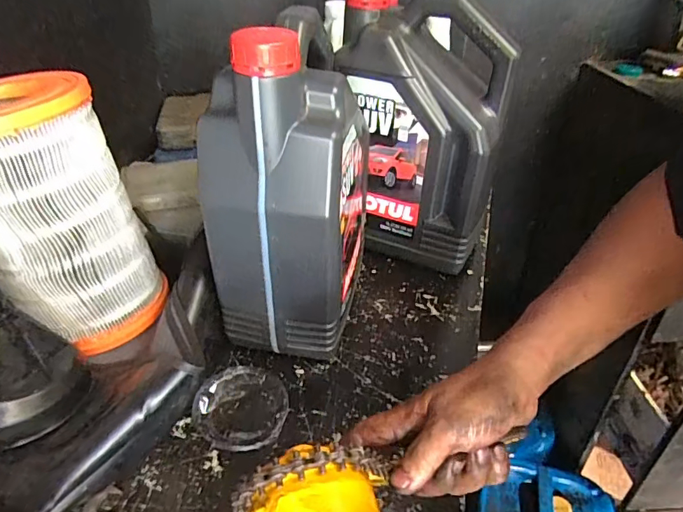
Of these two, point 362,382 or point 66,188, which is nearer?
point 66,188

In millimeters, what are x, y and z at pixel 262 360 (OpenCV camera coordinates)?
(-91, 121, 554)

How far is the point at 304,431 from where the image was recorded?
0.49m

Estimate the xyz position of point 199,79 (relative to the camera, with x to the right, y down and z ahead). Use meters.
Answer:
(-0.277, -0.346, 0.933)

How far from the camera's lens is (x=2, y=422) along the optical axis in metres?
0.40

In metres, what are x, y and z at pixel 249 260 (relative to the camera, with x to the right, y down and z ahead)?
(-0.090, 0.005, 0.469)

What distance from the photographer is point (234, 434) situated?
0.48m

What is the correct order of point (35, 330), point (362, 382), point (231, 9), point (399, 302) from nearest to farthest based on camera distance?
point (35, 330) < point (362, 382) < point (399, 302) < point (231, 9)

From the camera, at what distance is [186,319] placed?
0.48m

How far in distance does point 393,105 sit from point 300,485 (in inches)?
17.52

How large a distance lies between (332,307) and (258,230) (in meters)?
0.12

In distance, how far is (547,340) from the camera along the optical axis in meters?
0.34

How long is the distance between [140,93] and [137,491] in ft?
2.39

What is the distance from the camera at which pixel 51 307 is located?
19.48 inches

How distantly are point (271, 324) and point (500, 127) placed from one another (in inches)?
13.95

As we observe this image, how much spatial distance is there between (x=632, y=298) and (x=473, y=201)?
301mm

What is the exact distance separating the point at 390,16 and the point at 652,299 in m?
0.41

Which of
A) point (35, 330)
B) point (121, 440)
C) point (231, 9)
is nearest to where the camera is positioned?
point (121, 440)

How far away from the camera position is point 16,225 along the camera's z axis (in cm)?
43.7

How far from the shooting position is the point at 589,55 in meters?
0.98

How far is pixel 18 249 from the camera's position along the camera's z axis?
450 millimetres

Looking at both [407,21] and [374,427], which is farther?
[407,21]

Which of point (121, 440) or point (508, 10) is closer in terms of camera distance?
point (121, 440)
